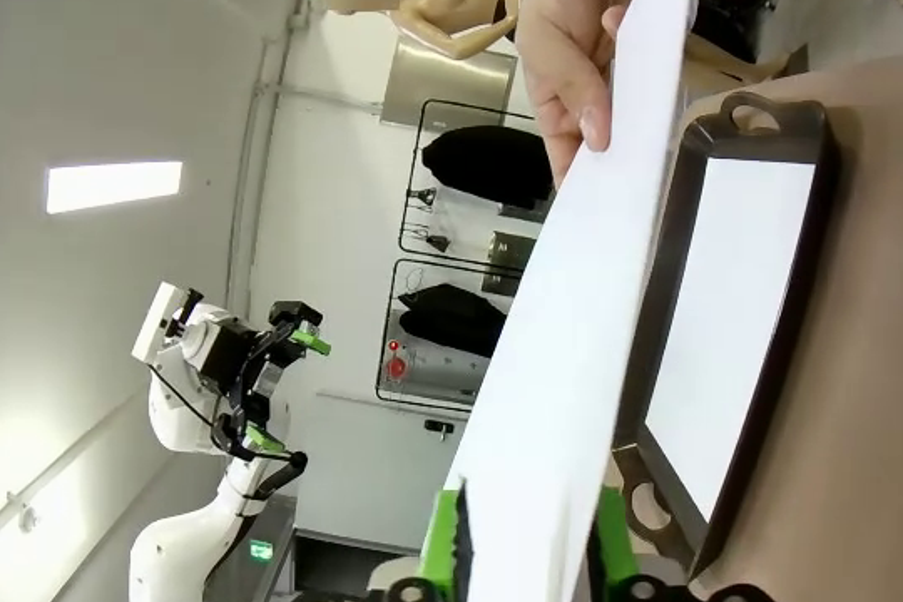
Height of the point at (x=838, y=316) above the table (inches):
0.0
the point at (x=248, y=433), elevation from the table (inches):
15.5
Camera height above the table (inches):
9.8
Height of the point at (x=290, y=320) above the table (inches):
14.8
